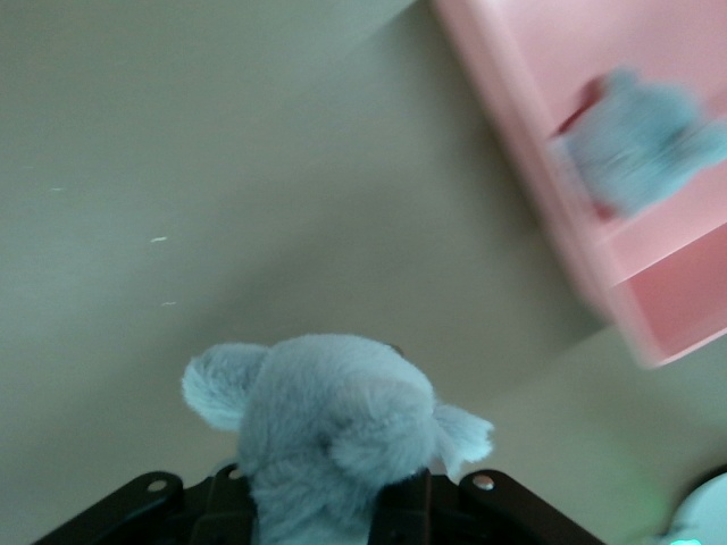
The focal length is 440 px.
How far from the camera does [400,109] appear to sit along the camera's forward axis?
1.115ft

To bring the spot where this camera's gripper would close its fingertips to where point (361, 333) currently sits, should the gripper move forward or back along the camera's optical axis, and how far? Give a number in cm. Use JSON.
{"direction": "forward", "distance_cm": 23.7}

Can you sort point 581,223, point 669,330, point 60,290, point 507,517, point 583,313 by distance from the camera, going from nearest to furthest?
point 507,517 → point 581,223 → point 669,330 → point 60,290 → point 583,313

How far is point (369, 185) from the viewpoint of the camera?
14.10 inches

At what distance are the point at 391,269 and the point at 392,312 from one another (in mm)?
41

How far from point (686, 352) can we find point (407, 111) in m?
0.271

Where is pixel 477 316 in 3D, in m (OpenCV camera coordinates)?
(0.102, 0.038, 0.402)

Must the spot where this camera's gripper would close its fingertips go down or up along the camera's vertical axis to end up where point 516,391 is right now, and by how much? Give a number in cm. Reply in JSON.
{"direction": "down", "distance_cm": 5.5}

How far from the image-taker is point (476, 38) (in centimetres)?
30.7

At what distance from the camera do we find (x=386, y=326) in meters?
0.401

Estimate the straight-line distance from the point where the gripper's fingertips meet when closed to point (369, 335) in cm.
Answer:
23.9

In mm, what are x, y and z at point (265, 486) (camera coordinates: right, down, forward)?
(-25, 53, 110)

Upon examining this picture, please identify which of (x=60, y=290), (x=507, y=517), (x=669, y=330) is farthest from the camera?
(x=60, y=290)

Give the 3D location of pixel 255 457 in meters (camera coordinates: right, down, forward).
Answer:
(-0.031, 0.051, 0.122)

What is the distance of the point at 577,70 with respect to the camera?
34.0 centimetres

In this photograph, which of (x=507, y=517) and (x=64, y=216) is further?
(x=64, y=216)

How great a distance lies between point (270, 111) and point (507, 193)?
0.660 ft

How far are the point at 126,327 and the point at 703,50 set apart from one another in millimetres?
527

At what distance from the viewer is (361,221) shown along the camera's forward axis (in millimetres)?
368

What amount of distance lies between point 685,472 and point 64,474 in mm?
651

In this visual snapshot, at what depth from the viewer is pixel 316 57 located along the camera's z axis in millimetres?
325

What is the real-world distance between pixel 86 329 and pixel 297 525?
14.08 inches

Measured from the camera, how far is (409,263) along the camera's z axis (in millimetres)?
382

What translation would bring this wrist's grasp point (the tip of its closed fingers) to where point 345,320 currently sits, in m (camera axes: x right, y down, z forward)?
(-0.007, -0.018, 0.233)

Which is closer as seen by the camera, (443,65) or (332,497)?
(332,497)

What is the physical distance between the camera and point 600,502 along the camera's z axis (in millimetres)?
485

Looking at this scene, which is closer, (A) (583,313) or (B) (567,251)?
(B) (567,251)
